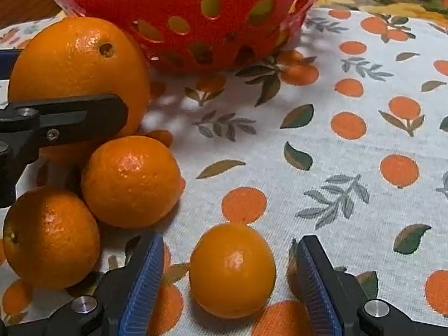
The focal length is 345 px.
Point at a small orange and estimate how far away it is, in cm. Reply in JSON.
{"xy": [232, 270], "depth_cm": 11.1}
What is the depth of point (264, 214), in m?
0.154
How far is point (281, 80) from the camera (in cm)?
22.1
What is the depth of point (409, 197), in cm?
14.7
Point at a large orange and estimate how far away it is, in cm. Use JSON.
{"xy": [77, 72], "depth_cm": 13.4}
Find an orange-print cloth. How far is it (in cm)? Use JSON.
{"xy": [434, 145], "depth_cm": 16.5}
